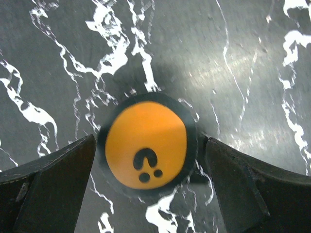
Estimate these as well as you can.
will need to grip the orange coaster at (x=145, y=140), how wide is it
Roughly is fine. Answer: ~3 inches
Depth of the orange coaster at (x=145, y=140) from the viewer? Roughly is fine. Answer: ~6 inches
